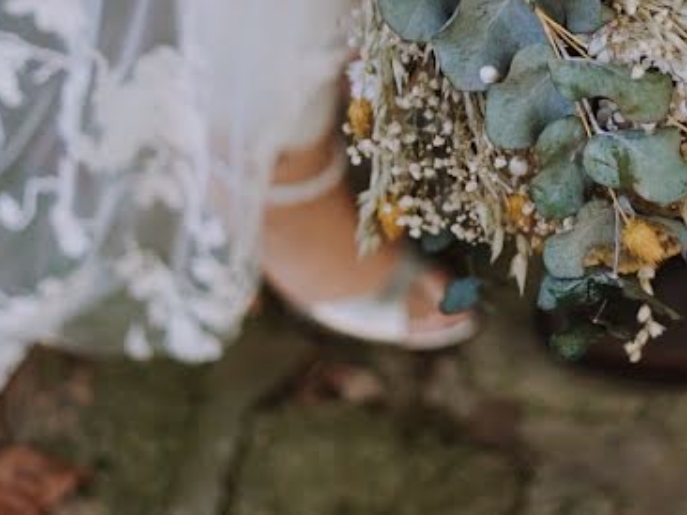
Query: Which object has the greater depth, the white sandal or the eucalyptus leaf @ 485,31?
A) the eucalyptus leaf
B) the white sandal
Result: B
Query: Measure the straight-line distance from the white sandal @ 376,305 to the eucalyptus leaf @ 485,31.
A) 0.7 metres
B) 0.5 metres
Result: B
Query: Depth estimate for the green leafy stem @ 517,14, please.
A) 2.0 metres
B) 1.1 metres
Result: B
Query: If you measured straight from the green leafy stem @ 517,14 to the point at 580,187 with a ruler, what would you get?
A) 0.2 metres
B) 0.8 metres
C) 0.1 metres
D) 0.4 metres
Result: C
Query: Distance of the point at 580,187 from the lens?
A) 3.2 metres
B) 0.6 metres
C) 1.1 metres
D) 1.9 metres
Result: C
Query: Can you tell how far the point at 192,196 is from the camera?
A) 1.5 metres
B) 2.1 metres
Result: A
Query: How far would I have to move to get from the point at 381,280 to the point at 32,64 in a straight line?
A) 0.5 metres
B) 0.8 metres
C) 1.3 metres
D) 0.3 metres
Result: D
